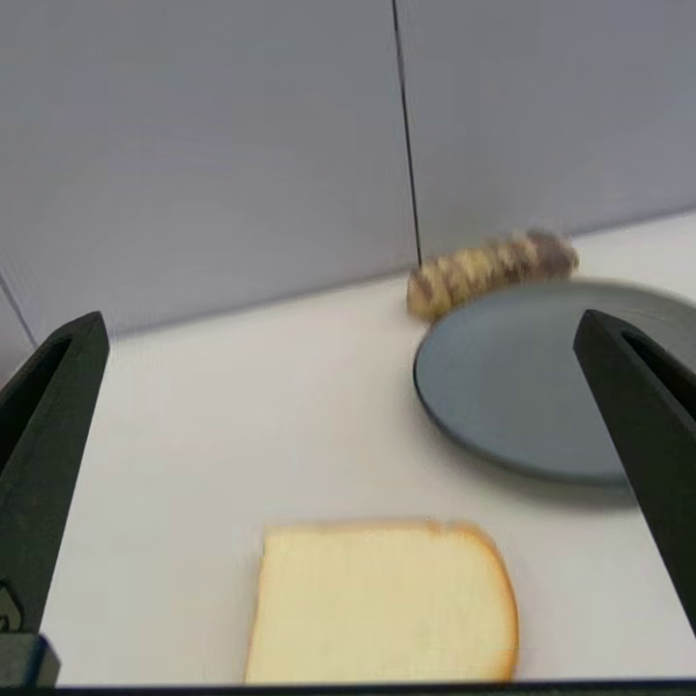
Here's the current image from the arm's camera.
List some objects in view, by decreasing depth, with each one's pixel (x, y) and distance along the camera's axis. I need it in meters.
- brown knobbly root: [443, 284]; 0.549 m
- white bread slice: [420, 600]; 0.321 m

